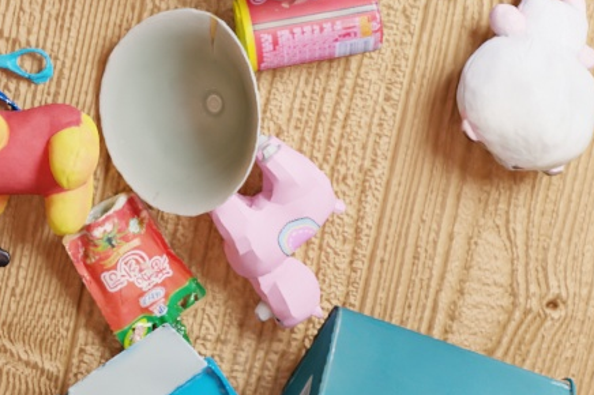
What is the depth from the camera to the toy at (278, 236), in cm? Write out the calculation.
Edge pixels: (276, 138), (278, 323)
Physical size across the line of sight: about 16.2 cm
Size in pixels = sqrt((278 - 276)^2 + (323 - 138)^2) = 185 px
Focal length: about 1250 px
Depth = focal length * physical size / size in pixels = 1250 * 16.2 / 185 = 109.5 cm
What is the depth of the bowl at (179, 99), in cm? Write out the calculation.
Edge pixels: (179, 9), (179, 216)
Physical size across the line of sight: about 17.7 cm
Size in pixels = 216 - 9 = 207 px
Depth = focal length * physical size / size in pixels = 1250 * 17.7 / 207 = 106.9 cm
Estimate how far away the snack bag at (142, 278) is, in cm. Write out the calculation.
Edge pixels: (103, 201), (188, 339)
Physical size across the line of sight: about 14.2 cm
Size in pixels = sqrt((188 - 103)^2 + (339 - 201)^2) = 162 px
Depth = focal length * physical size / size in pixels = 1250 * 14.2 / 162 = 109.6 cm
